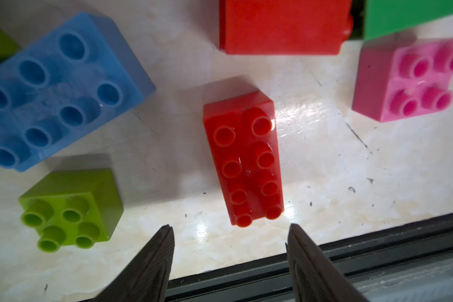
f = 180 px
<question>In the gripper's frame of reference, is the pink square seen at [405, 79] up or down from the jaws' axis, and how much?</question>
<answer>up 7.3 centimeters</answer>
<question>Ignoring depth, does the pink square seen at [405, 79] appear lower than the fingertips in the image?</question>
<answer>no</answer>
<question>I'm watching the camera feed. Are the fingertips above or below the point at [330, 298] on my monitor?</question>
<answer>above</answer>
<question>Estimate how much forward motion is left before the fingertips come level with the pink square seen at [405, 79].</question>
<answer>approximately 2.1 centimeters</answer>
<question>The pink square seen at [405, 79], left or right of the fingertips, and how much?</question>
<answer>right 8.1 centimeters</answer>
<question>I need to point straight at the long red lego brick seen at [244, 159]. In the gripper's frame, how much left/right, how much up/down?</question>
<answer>right 0.8 centimeters, then up 4.0 centimeters</answer>
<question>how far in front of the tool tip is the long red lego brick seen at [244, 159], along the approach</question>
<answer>approximately 0.9 centimeters</answer>
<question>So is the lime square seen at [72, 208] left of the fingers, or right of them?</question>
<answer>left</answer>
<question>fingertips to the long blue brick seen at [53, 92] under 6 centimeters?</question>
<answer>no</answer>
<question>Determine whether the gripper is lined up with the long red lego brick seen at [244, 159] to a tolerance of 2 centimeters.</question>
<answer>no</answer>
